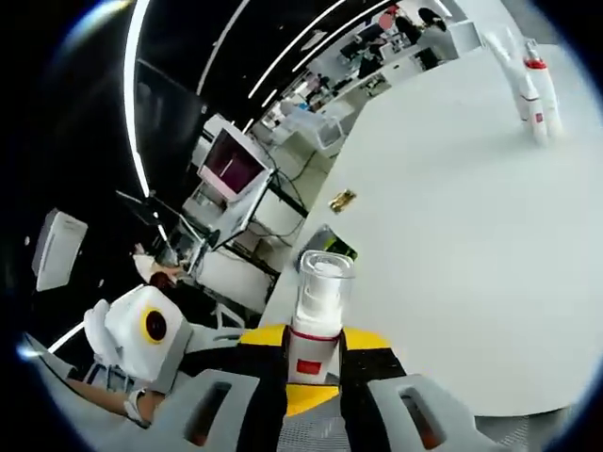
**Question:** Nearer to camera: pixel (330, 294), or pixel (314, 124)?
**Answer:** pixel (330, 294)

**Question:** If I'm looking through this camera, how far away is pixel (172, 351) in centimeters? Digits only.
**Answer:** 10.4

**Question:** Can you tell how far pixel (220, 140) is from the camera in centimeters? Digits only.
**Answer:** 58.0

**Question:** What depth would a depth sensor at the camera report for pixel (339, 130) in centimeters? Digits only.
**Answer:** 167.3

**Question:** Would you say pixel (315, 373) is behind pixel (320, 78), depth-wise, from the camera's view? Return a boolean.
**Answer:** False

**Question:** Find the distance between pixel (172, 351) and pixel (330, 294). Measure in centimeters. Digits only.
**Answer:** 13.2

